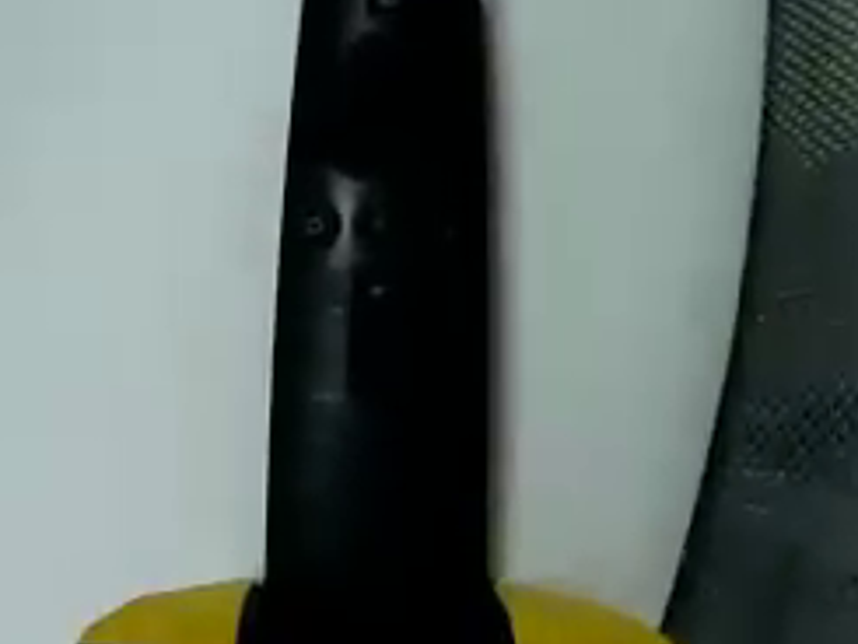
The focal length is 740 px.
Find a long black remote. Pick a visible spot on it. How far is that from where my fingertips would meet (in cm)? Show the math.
Where the fingertips would meet: at (370, 502), depth ≈ 12.4 cm
Long black remote: at (372, 614), depth ≈ 10.5 cm
Ahead = object depth − fingertip depth = 10.5 − 12.4 = -1.9 cm
Right of the fingertips ≈ 0.1 cm
Down from the fingertips ≈ 1.2 cm
Distance = √(ahead² + right² + down²) = √((-1.9)² + 0.1² + 1.2²) = 2.2 cm
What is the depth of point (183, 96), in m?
0.156
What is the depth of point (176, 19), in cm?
16.3
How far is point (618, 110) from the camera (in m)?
0.152
